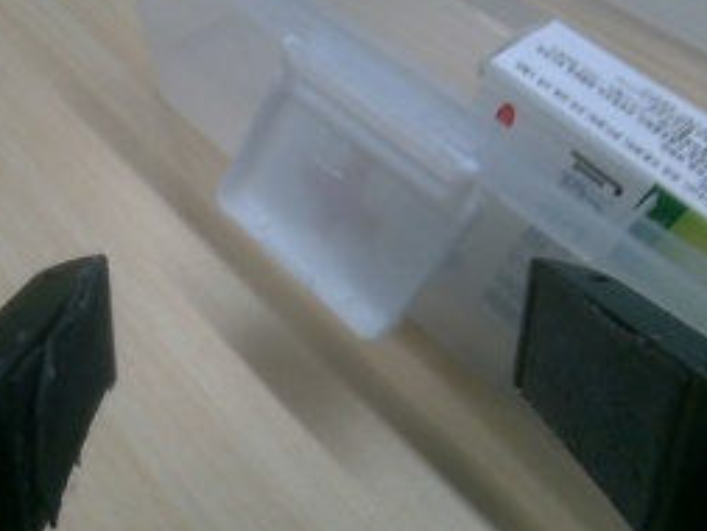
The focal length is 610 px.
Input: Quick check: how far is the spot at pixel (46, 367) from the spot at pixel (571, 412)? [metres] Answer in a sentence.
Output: The spot at pixel (571, 412) lies at a distance from the spot at pixel (46, 367) of about 0.072 m.
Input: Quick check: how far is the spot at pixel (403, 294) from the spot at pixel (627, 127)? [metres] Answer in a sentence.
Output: The spot at pixel (627, 127) lies at a distance from the spot at pixel (403, 294) of about 0.066 m.
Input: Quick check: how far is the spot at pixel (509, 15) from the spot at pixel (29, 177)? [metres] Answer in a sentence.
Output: The spot at pixel (29, 177) lies at a distance from the spot at pixel (509, 15) of about 0.249 m.
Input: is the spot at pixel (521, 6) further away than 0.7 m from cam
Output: No
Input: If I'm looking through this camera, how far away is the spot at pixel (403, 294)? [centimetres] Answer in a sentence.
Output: The spot at pixel (403, 294) is at a depth of 16.1 cm.
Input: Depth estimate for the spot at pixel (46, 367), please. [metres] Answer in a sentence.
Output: From where the picture was taken, the spot at pixel (46, 367) is about 0.068 m away.
